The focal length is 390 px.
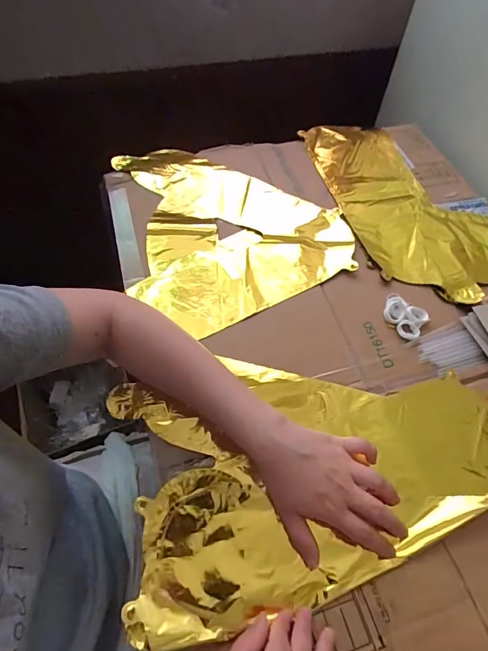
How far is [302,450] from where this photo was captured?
35.0 cm

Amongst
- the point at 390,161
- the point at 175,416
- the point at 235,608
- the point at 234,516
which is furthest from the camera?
the point at 390,161

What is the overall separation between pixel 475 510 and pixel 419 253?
0.34m

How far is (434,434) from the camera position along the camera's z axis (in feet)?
1.35

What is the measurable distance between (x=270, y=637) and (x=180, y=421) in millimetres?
206

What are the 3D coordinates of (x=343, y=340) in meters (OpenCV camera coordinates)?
(0.123, 0.018, 0.475)

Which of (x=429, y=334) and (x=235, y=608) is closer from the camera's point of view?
(x=235, y=608)

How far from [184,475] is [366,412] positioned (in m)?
0.20

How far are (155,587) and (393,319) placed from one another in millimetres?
385

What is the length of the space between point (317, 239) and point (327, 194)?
11.0 cm

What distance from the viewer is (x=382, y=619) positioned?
0.33m

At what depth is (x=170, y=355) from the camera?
0.37 metres

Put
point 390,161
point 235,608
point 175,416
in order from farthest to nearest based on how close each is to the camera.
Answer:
point 390,161 > point 175,416 > point 235,608

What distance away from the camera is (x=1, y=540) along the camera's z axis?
27.1 cm

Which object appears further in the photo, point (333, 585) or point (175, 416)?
point (175, 416)

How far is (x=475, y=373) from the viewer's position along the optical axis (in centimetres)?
45.5

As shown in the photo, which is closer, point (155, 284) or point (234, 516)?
point (234, 516)

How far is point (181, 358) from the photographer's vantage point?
1.213 ft

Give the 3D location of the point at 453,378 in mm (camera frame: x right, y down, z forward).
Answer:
(243, 61, 448)

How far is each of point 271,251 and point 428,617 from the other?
1.411ft

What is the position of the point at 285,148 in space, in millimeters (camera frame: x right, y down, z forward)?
(74, -318, 695)

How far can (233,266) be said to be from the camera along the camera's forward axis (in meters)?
0.52

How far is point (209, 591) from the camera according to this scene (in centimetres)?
34.1
